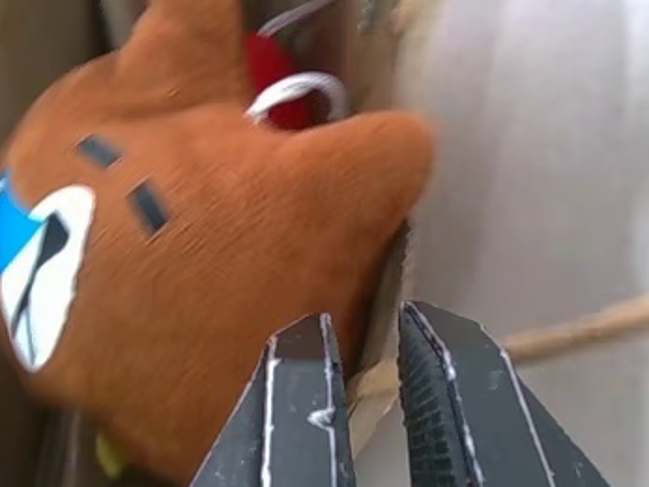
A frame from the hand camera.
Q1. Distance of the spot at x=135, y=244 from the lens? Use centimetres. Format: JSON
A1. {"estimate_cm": 14.4}

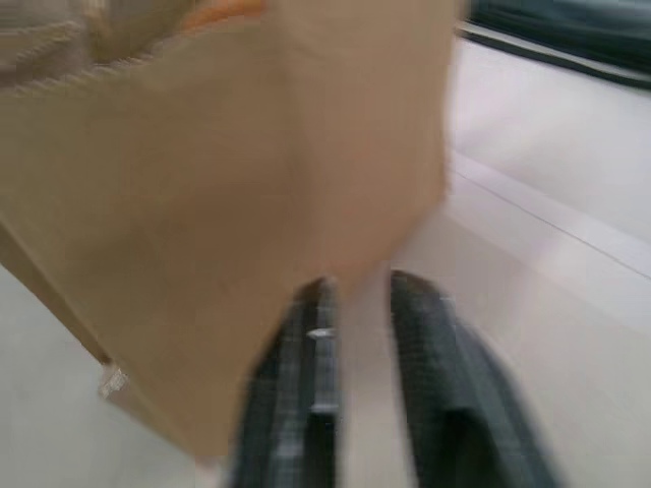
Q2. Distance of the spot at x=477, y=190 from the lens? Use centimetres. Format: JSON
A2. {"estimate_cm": 24.6}

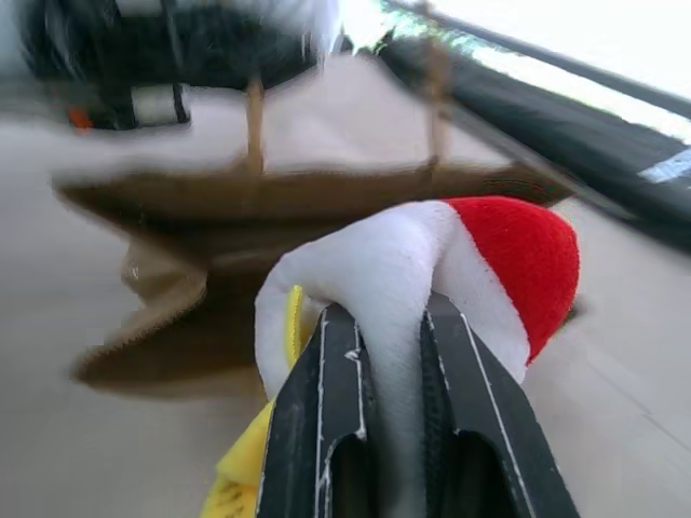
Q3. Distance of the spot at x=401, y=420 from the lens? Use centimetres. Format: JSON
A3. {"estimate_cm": 6.8}

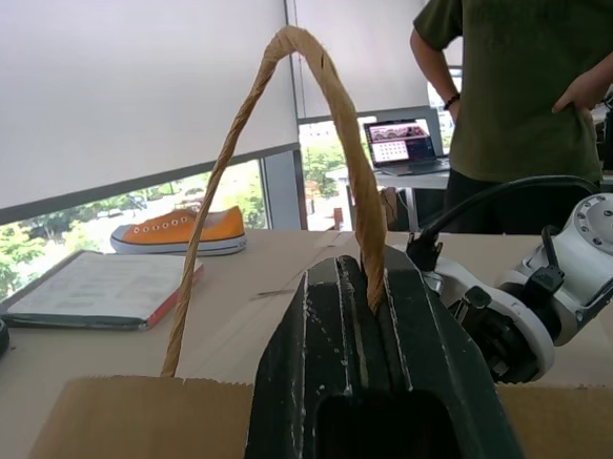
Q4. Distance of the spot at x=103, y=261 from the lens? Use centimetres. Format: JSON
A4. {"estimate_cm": 64.2}

